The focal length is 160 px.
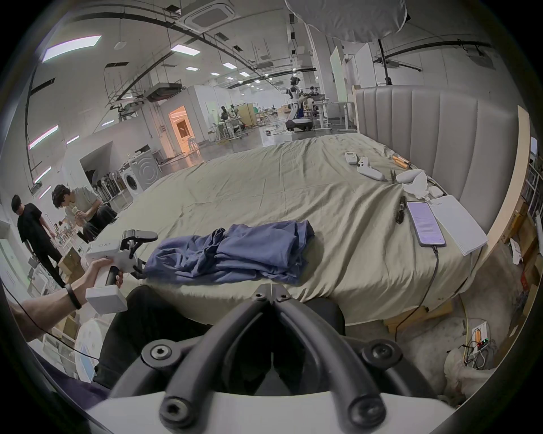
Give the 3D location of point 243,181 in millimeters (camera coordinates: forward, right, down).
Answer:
(688, -122, -157)

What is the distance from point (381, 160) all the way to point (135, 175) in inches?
128.40

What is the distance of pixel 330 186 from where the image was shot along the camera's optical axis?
1.654ft

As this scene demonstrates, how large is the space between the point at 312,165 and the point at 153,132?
27.938 ft

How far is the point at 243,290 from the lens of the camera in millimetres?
289

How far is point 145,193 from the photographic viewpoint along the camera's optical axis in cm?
112.1

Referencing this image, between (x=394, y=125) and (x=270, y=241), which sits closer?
(x=270, y=241)

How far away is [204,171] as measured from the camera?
39.96 inches

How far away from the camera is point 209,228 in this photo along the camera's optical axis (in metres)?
0.470

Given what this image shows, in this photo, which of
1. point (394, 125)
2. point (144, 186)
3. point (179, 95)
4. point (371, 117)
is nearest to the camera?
point (394, 125)

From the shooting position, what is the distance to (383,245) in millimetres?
284

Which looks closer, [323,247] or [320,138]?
[323,247]

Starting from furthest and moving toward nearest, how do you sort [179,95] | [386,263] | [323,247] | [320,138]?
[179,95] → [320,138] → [323,247] → [386,263]

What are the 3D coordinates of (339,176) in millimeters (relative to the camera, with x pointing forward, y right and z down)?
(545, 248, -150)

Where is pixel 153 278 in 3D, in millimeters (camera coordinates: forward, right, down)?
(345, -326, 169)

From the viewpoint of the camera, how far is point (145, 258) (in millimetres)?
418

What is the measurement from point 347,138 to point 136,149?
863.8cm

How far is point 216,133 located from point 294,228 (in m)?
7.405

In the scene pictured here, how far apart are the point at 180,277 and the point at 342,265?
1.203ft

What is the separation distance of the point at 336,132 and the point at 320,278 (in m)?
3.837

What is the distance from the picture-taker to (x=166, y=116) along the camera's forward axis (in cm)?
570.7

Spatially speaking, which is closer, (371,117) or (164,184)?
(371,117)

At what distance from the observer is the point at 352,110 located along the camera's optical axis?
123.94 inches
